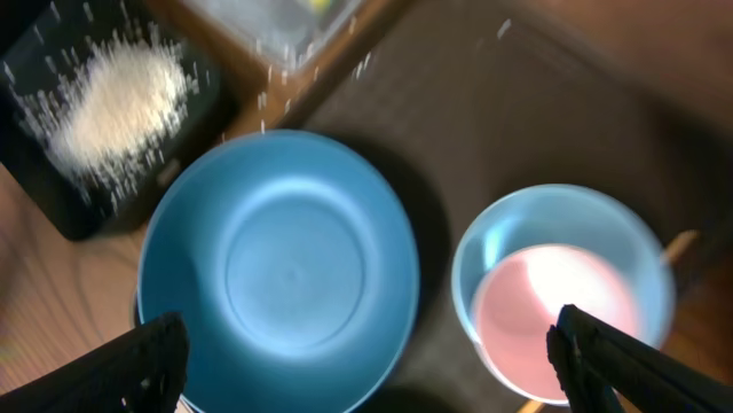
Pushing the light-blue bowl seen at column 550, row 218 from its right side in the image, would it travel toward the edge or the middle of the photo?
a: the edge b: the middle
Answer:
b
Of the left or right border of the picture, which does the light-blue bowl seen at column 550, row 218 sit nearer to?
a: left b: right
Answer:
b
